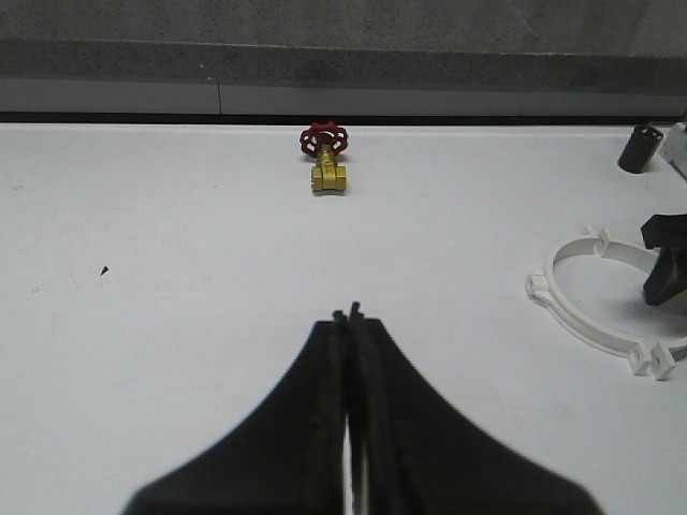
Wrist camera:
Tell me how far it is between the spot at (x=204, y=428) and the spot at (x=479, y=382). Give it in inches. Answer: ~7.7 in
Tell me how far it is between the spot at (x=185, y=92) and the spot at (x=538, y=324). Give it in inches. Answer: ~17.2 in
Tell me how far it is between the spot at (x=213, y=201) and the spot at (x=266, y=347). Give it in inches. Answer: ~7.2 in
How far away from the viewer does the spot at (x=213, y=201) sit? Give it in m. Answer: ~0.517 m
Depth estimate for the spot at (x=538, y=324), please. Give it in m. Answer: ~0.432 m
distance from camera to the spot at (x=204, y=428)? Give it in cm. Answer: ~34.6 cm
